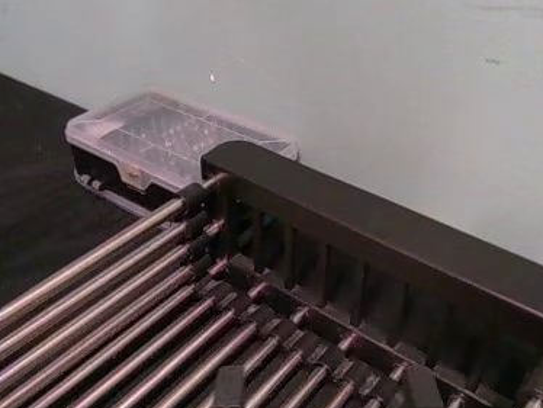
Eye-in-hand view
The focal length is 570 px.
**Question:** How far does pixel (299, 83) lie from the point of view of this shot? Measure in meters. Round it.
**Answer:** I'd estimate 0.39 m.

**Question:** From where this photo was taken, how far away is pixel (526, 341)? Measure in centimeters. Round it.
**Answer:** Depth: 23 cm.

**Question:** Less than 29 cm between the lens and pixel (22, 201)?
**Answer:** No.

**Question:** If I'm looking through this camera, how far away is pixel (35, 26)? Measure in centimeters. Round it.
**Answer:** Pixel (35, 26) sits about 57 cm away.

